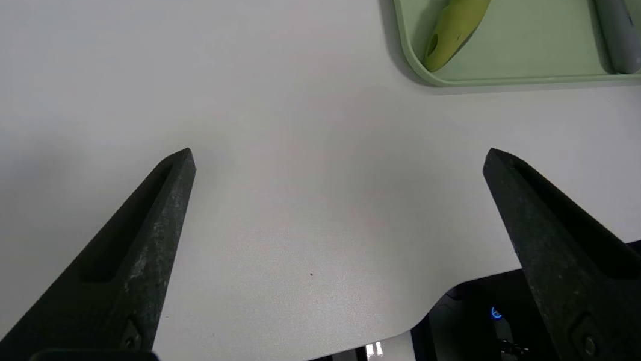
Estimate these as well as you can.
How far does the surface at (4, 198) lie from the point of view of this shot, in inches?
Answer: 7.8 in
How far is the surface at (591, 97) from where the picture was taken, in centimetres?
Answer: 34.9 cm
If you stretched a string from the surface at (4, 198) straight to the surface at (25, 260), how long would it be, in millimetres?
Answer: 35 mm
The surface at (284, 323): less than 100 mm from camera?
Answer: no
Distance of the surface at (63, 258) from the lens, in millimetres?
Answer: 205 mm
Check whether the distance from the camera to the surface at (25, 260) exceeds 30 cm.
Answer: no
